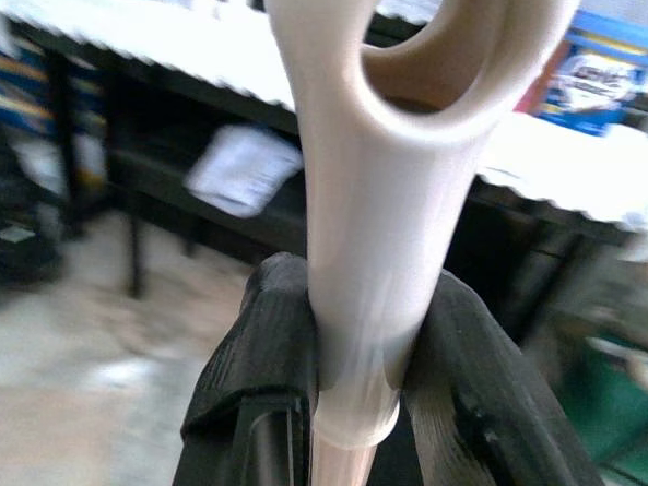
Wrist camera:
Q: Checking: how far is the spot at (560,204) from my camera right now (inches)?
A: Its depth is about 28.7 inches.
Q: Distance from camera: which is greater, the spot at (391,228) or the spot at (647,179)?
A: The spot at (647,179), it's more distant.
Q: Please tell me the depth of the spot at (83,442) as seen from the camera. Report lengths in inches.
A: Around 33.5 inches.
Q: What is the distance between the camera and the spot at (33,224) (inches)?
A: I'd estimate 39.7 inches.
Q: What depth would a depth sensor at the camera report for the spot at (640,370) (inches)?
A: The camera is 41.5 inches from the spot at (640,370).
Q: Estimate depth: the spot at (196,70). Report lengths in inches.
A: It's about 33.4 inches away.
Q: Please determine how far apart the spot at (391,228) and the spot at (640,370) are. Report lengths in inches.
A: About 50.5 inches, straight-line.
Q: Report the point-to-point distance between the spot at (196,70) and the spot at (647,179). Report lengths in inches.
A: Best guess: 31.3 inches.
